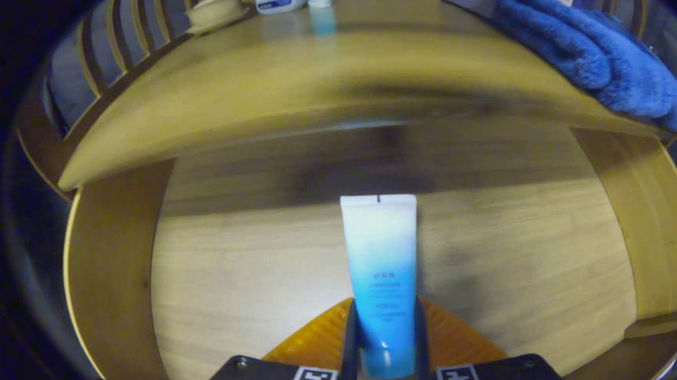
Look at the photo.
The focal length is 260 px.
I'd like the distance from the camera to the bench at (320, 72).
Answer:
Its depth is about 12.0 cm.
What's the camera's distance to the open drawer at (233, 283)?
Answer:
18.0 cm.
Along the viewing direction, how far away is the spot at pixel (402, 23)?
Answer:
The depth is 17.0 cm.
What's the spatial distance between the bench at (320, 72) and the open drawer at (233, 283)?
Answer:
approx 17.9 cm
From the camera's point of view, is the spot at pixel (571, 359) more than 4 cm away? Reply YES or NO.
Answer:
YES
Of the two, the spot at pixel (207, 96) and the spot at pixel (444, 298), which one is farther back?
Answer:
The spot at pixel (444, 298), it's more distant.
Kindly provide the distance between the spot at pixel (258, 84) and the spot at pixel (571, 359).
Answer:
It's about 31.0 cm.
